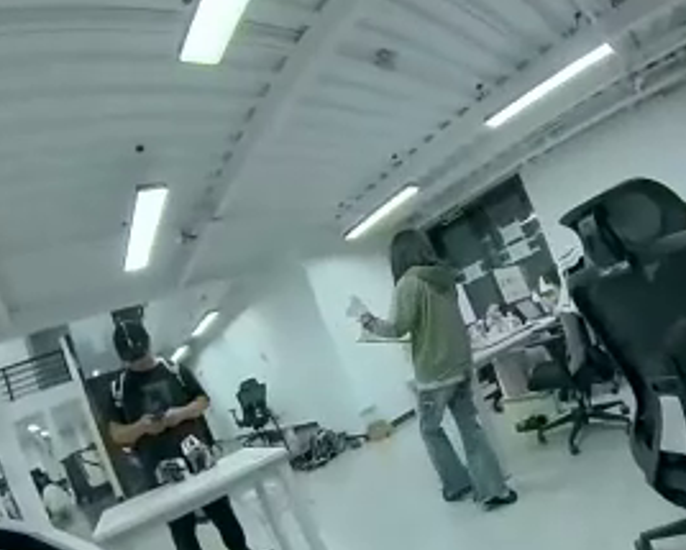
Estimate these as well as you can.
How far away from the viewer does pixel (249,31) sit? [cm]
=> 220.1 cm
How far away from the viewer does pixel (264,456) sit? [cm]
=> 149.2 cm
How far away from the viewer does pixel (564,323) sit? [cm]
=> 213.9 cm
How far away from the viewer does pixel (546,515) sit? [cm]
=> 142.8 cm
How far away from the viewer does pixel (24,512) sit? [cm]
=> 284.0 cm
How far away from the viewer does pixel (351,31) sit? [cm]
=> 247.1 cm
